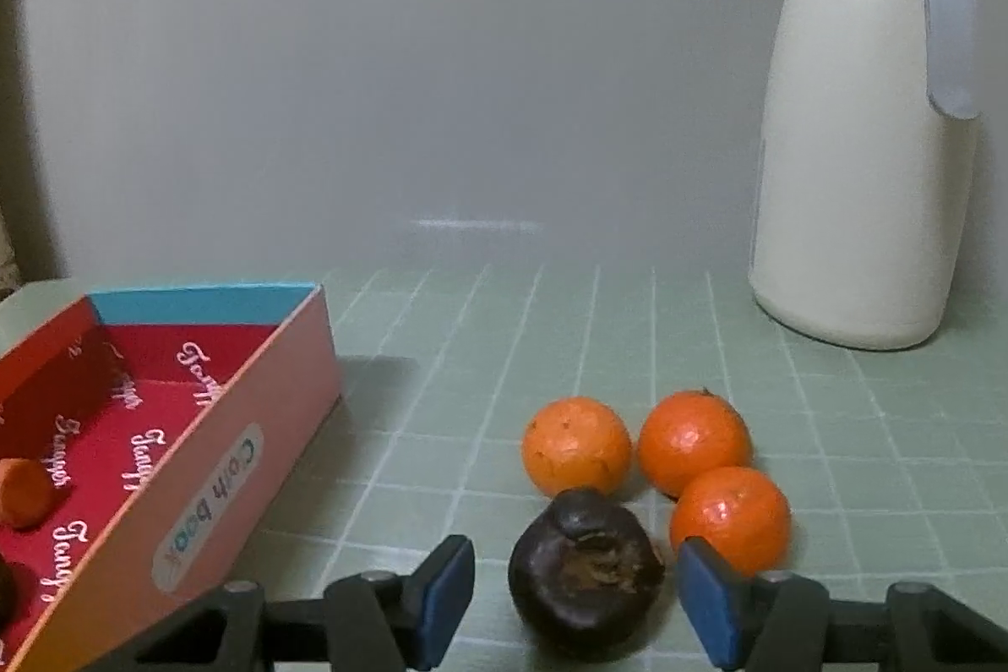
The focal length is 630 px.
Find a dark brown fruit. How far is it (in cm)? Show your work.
Pixel: (585, 568)
Edge pixels: (534, 631), (636, 519)
Apparent size = √((636 - 534)² + (631 - 519)²) = 151 px
Physical size ≈ 4.4 cm
Depth = focal length · physical size / apparent size = 630 · 4.4 / 151 = 18.4 cm
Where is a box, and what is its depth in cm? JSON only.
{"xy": [167, 408], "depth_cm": 27.8}
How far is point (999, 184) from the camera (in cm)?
37.7
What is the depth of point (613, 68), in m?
0.39
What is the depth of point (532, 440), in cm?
22.3
